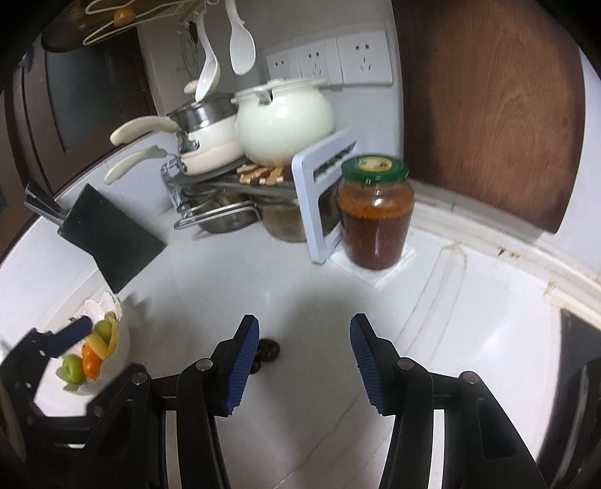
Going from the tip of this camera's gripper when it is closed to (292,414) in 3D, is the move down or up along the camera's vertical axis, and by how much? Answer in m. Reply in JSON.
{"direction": "down", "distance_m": 0.122}

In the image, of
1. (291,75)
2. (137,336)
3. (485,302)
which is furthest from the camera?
(291,75)

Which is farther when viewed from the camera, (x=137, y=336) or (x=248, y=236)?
(x=248, y=236)

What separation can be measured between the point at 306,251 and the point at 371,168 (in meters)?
0.18

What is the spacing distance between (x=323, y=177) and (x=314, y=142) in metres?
0.06

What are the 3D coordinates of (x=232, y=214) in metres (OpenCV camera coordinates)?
(-0.138, -0.084, 0.425)

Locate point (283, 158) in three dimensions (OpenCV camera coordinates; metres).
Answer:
(-0.029, -0.140, 0.305)

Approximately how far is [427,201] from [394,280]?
0.16 m

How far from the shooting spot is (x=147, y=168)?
43.8cm

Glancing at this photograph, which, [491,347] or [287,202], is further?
[287,202]

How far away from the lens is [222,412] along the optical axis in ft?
0.20

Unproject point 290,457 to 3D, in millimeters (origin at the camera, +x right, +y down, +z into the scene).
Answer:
(-13, 191, 161)

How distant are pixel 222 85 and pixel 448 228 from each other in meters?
0.60

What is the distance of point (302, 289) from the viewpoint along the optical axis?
319 millimetres

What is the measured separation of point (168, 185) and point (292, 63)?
37.0 cm

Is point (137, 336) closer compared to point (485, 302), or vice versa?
point (485, 302)

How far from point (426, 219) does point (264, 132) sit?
11.57 inches

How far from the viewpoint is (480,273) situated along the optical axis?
0.28 metres

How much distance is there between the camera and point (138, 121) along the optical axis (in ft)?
0.75

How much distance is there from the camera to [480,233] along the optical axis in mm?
291

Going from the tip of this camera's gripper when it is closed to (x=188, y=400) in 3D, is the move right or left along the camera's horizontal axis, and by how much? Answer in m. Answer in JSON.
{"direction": "left", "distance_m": 0.038}

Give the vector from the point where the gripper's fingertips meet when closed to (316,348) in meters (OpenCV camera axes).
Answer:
(0.013, 0.066, 0.122)

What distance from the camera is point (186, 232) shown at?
50.0 centimetres

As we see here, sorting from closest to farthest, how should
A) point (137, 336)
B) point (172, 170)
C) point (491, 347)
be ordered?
point (491, 347), point (137, 336), point (172, 170)

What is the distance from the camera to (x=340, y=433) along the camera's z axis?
174 millimetres

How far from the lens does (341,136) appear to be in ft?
0.93

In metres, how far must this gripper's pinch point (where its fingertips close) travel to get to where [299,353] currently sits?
0.14
